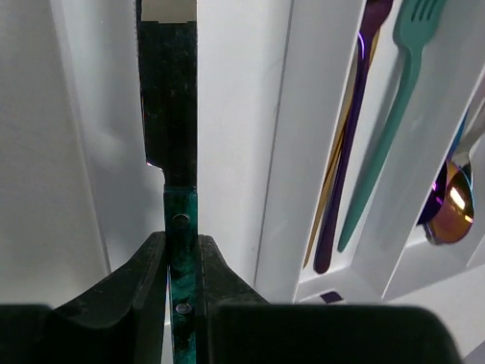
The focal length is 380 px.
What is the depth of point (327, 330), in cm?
3.3
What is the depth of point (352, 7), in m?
0.125
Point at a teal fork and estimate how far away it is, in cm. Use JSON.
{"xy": [418, 21], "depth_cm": 17.1}
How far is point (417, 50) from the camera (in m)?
0.179
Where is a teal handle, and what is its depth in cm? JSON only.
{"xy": [409, 77], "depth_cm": 18.4}
